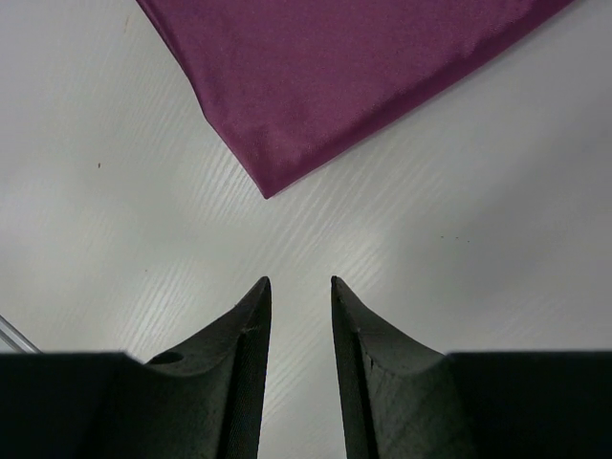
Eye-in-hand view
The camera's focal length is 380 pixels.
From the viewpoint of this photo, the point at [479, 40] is 18 cm away.
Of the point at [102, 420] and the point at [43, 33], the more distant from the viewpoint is the point at [43, 33].
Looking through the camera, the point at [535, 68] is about 17 cm away.
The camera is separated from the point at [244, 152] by 23 cm.
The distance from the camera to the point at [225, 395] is 7 cm.
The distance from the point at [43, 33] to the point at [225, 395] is 29 cm.
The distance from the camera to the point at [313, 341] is 26 cm.
